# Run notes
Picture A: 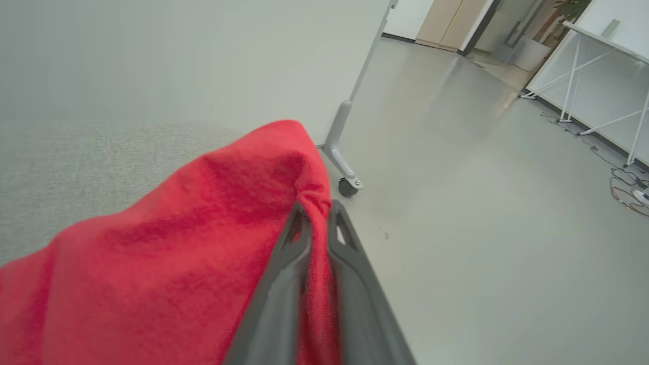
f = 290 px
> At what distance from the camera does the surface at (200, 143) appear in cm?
32 cm
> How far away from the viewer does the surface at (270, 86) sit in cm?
67 cm
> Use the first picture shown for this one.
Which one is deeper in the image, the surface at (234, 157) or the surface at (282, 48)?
the surface at (282, 48)
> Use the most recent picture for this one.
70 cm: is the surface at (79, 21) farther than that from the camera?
no
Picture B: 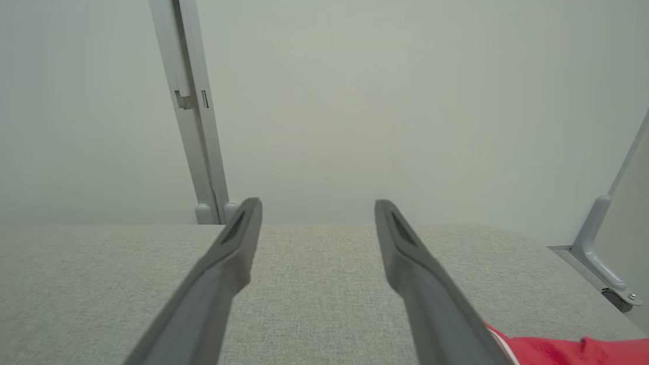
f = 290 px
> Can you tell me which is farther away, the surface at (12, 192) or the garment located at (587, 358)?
the surface at (12, 192)
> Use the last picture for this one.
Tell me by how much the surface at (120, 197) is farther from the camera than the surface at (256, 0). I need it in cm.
15 cm
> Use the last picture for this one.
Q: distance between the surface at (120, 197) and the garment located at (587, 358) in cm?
81 cm
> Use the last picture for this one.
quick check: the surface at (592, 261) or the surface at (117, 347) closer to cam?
the surface at (117, 347)
